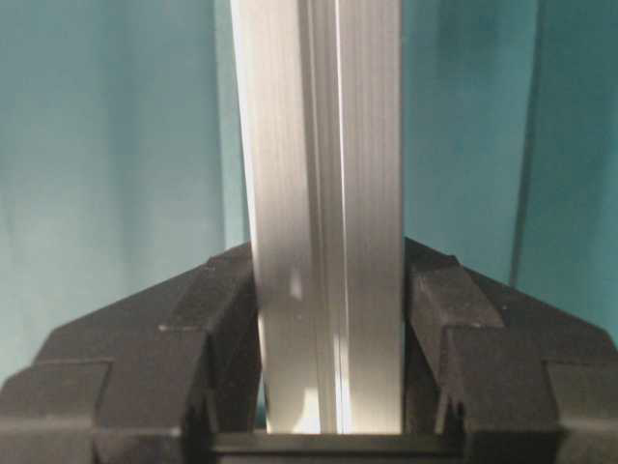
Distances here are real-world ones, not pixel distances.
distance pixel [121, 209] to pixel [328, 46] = 28.5 cm
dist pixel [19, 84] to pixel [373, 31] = 30.2 cm
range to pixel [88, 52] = 34.5 cm
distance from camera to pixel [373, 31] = 10.7 cm
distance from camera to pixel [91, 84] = 34.9 cm
